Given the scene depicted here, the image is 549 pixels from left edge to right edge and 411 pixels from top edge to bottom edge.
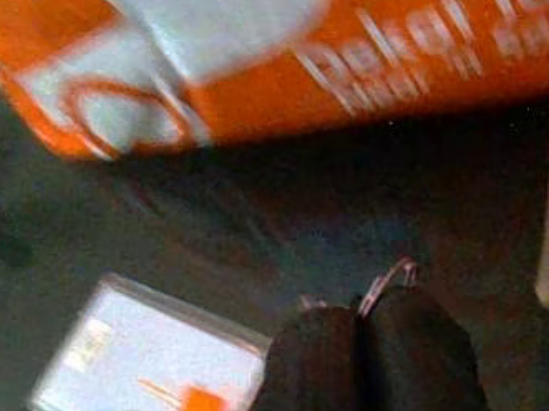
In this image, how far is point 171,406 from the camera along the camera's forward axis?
0.21 meters

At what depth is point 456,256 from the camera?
0.20 meters

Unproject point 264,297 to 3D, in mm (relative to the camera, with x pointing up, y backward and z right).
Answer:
(-30, -218, -3)

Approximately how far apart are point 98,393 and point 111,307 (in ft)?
0.10

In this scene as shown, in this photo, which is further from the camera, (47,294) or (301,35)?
(47,294)

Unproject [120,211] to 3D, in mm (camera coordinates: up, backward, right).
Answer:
(-3, -253, -57)

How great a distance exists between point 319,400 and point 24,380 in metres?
0.19

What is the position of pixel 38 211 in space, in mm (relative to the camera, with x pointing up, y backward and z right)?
(-3, -267, -92)

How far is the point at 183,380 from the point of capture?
8.25 inches

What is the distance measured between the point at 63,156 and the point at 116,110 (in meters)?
0.05

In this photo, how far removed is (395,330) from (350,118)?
0.501 feet

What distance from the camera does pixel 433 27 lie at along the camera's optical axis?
18.1 centimetres

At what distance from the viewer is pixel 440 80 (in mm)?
198

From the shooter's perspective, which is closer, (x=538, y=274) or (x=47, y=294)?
(x=538, y=274)

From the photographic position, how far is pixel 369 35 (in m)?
0.19

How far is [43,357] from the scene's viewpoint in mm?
230

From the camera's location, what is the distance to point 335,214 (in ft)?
0.73

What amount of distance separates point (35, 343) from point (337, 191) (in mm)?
118

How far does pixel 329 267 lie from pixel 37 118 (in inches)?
5.19

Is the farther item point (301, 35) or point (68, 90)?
point (68, 90)

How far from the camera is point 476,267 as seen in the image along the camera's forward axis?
0.20 metres
